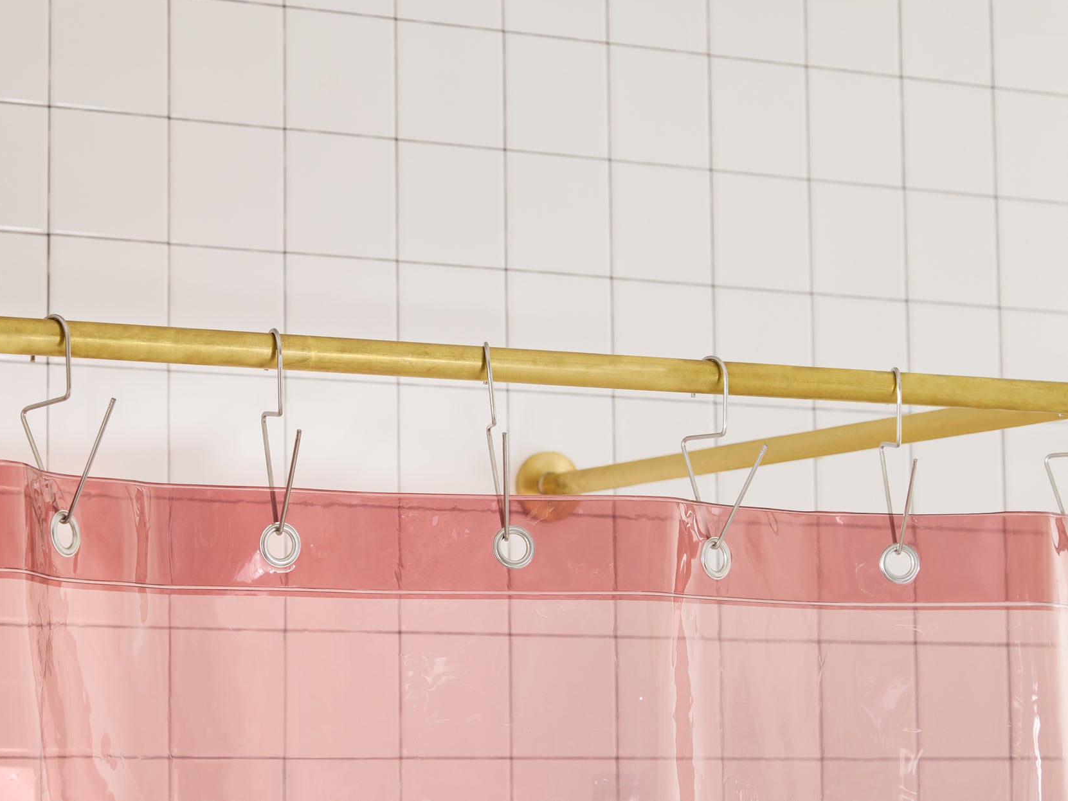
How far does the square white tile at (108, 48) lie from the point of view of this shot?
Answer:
157 centimetres
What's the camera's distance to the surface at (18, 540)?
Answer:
103 centimetres
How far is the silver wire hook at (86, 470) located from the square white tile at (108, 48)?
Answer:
61 centimetres
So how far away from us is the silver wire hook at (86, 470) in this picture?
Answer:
105 centimetres
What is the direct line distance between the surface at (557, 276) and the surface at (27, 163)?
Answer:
45 centimetres
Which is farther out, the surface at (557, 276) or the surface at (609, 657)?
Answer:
The surface at (557, 276)
